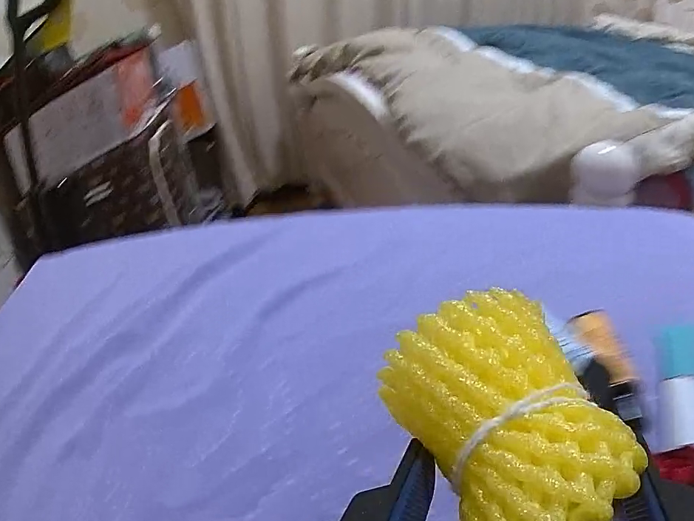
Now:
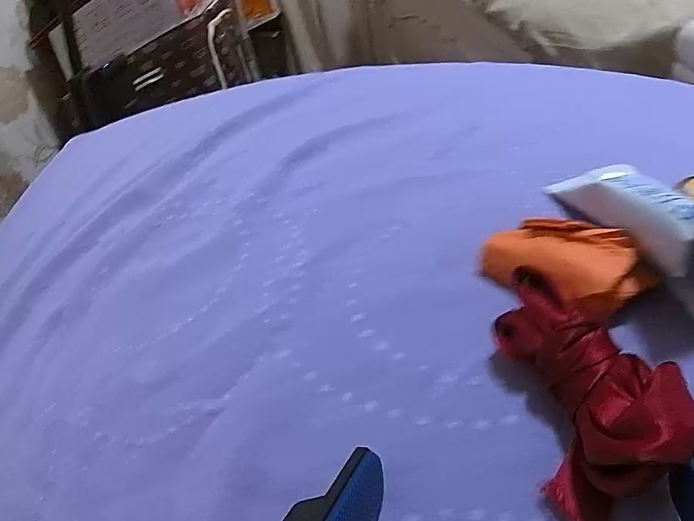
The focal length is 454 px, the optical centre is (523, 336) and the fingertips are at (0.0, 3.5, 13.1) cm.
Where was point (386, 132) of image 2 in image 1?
[343, 281]
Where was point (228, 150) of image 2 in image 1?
[207, 296]
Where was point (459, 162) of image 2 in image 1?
[406, 312]
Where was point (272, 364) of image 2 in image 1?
[283, 490]
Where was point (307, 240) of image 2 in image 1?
[292, 388]
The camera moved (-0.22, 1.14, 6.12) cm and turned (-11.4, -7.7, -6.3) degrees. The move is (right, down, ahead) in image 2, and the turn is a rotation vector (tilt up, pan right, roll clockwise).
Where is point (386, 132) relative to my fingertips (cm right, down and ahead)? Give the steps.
Same point in image 1: (343, 281)
Lens distortion: too large to triangulate
Depth by eye ≈ 22.5 cm
Right of the camera ≈ -7.6 cm
Down from the camera ≈ -11.3 cm
Offset = (right, down, depth) - fingertips = (-7.6, -11.3, 22.5) - (0.0, 3.5, 13.1) = (-7.6, -14.8, 9.4) cm
Would the fingertips close on that exact spot? no
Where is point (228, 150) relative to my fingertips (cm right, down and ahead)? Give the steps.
Same point in image 1: (207, 296)
Lens distortion: large, but it mostly cancels out here
Without the rotation = (207, 296) rotated by (11.4, 7.7, 6.3) degrees = (290, 179)
Shift in x = 290 - 228 = 62 px
Pixels from centre = 290 - 523 = -233 px
Depth = (focal length × move right - pixels from centre × move ahead) / shift = (454 × (-0.22) - (-233) × 6.12) / 62 = (-99.88 - (-1425.96)) / 62 = 1326.08 / 62 = 21.4 cm
Right of the camera ≈ -17.8 cm
Down from the camera ≈ -11.1 cm
Offset = (right, down, depth) - fingertips = (-17.8, -11.1, 21.4) - (0.0, 3.5, 13.1) = (-17.8, -14.6, 8.3) cm
Would the fingertips close on that exact spot? no
